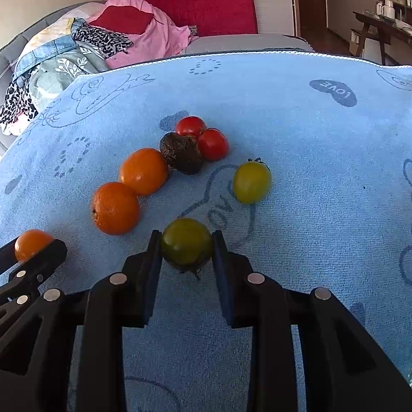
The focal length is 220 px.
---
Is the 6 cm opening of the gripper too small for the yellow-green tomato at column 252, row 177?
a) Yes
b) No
b
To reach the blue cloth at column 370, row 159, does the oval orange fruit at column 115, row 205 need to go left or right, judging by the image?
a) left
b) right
b
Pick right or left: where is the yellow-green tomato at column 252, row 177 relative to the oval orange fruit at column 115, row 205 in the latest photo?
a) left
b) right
b
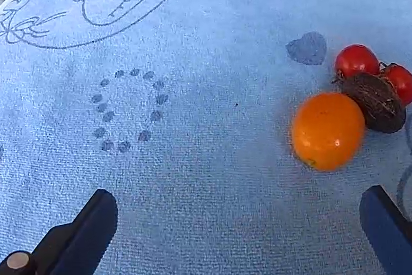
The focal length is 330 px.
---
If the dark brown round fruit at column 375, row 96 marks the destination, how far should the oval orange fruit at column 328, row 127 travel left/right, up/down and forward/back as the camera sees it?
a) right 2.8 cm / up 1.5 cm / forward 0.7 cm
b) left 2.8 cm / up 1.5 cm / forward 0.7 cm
a
